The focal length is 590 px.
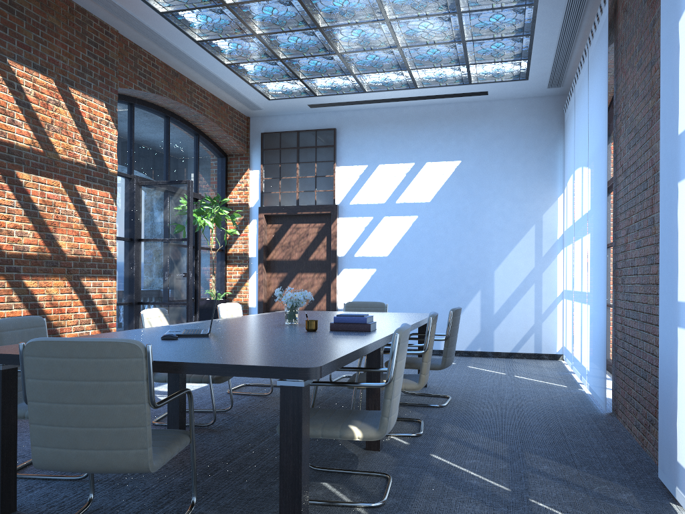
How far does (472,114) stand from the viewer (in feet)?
30.5

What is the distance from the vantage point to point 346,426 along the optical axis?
10.2 ft

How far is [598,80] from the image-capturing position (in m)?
5.73

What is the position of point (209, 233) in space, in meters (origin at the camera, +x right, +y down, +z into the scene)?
(-2.22, -0.78, 9.89)

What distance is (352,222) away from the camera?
9.80 meters

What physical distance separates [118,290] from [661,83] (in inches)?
251

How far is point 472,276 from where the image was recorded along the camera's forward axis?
9.29m

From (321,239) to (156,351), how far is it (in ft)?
23.5

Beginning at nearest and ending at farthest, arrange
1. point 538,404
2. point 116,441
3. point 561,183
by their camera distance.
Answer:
point 116,441, point 538,404, point 561,183

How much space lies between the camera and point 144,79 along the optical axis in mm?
7292

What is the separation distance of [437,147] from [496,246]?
1.84 metres

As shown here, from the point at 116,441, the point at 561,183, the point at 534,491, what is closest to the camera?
the point at 116,441

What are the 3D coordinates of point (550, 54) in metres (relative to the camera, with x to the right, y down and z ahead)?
(2.58, -2.81, 7.36)

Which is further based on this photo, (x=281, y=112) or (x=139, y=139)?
(x=281, y=112)

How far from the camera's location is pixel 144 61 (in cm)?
729

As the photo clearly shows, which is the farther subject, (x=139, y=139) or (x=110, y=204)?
(x=139, y=139)

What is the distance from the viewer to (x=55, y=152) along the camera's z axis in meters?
5.82

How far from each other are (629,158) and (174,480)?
4044 mm

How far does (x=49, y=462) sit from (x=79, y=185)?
14.3 ft

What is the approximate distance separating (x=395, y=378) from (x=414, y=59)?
5.69 meters

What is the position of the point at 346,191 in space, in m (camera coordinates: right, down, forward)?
(0.06, -1.47, 9.82)

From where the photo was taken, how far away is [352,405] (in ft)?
14.7

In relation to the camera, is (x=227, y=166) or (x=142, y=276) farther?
(x=227, y=166)
